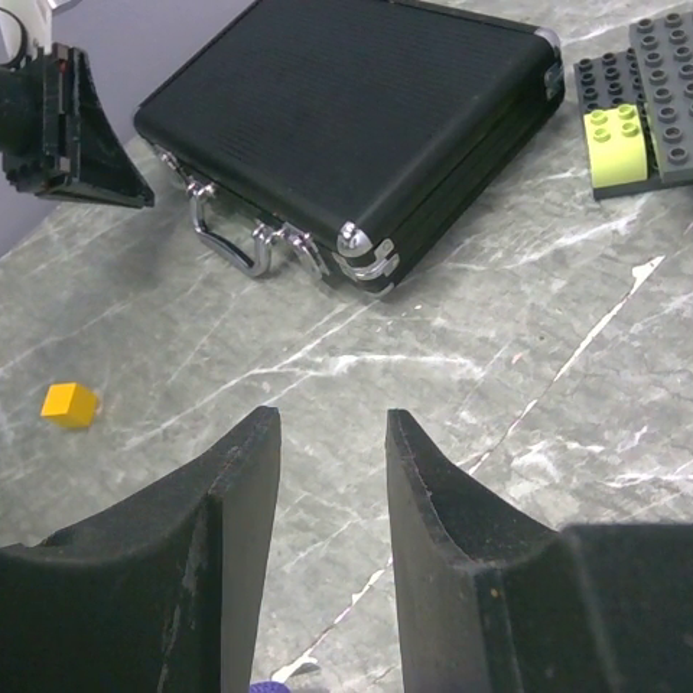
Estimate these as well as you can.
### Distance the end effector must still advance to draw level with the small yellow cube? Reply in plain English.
174 mm along the approach axis.

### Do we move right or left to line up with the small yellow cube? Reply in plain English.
Left, judging by the image.

